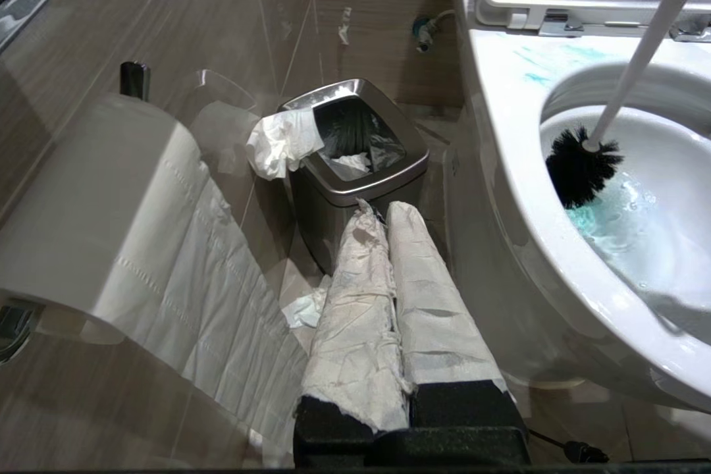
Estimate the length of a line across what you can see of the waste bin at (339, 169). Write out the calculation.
Actual size ≈ 22.0 cm
Endpoints: (293, 197), (413, 125)
Size in the image = √((413 − 293)² + (197 − 125)²) = 140 px
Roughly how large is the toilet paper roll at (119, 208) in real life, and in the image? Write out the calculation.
Actual size ≈ 11.1 cm
Endpoints: (39, 330), (176, 122)
Size in the image = √((176 − 39)² + (330 − 122)²) = 249 px
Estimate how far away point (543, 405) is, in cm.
69.0
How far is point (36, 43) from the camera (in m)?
0.224
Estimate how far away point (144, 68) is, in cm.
20.7
